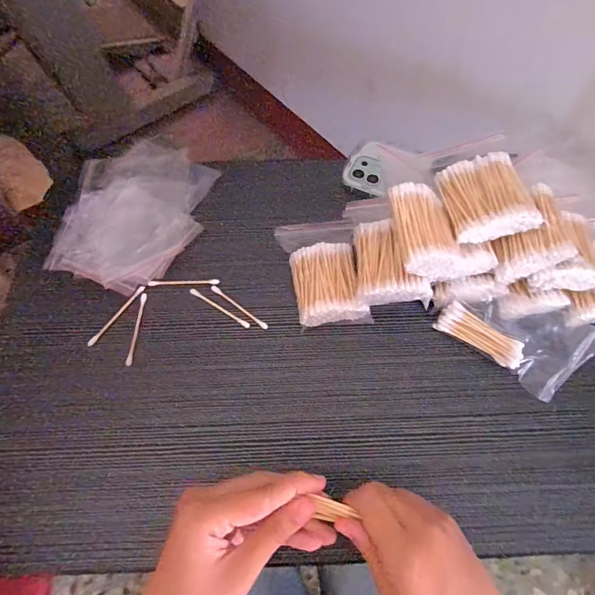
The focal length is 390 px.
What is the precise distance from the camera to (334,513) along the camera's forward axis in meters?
0.26

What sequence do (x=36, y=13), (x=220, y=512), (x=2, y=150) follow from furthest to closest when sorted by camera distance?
(x=36, y=13) → (x=2, y=150) → (x=220, y=512)

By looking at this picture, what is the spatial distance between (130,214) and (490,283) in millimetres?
380

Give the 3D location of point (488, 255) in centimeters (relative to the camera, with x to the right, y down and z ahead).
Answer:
(16.2, -3.6, 31.4)

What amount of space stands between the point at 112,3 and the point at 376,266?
1.70m

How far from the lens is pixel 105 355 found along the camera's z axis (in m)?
0.38

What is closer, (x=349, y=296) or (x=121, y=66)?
(x=349, y=296)

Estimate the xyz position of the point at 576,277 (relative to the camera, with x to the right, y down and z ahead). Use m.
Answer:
(0.237, -0.018, 0.310)

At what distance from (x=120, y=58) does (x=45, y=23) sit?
0.61m

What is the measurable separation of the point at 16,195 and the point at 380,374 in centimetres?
51.4

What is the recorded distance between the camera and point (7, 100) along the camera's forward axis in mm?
534

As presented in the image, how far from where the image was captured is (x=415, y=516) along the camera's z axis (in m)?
0.25

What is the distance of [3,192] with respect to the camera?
514 millimetres

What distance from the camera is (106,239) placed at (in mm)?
420

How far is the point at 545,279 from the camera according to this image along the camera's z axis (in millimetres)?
317

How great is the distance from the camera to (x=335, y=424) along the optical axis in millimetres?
391

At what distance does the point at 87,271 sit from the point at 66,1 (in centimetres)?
69.2

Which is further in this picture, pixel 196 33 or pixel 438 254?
pixel 196 33

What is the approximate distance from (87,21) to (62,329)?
1.51 metres

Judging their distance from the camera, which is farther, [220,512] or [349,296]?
[349,296]

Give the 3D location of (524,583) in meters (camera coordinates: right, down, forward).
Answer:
(0.395, 0.489, 0.672)

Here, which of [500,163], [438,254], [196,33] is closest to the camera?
[438,254]

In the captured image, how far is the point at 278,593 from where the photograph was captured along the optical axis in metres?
0.37
